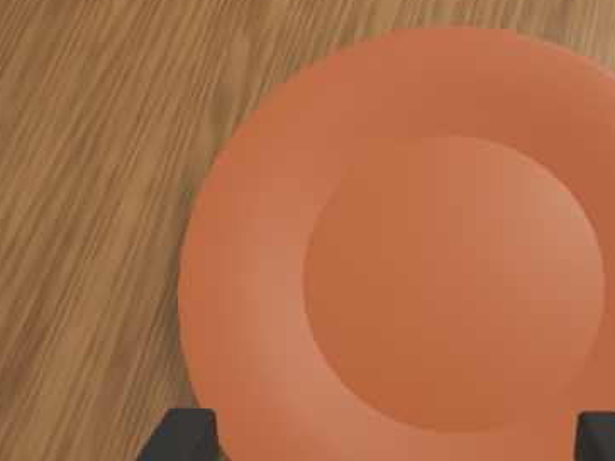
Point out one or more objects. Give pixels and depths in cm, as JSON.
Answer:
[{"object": "plate", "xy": [454, 299], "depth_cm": 25.5}]

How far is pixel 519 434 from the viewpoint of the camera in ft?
0.763

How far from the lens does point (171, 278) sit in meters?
0.289

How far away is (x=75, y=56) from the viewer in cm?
33.5

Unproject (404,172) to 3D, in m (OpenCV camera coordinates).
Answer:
(0.049, -0.029, 0.276)

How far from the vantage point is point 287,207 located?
10.94 inches

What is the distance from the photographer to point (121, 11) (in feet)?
1.112

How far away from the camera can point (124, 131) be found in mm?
316

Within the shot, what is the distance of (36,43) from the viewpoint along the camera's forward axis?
34.3 centimetres

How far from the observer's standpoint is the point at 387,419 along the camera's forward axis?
24.7cm
